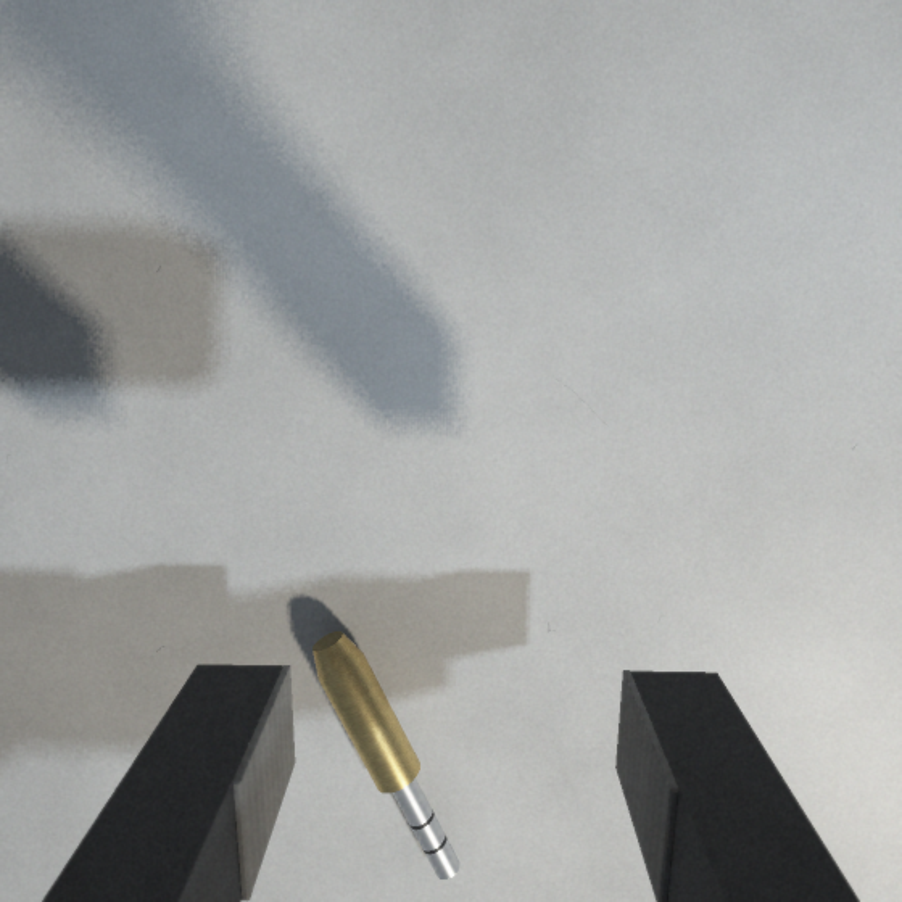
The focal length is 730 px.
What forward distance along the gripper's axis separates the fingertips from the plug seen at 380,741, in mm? Close to 40mm.
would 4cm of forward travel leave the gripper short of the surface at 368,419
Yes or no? yes
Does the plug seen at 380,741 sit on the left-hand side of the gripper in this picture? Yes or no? yes
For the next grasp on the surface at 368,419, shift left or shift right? Easy: left.
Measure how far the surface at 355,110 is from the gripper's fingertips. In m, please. Looks like 0.113m.
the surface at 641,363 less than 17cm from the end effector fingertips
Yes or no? yes
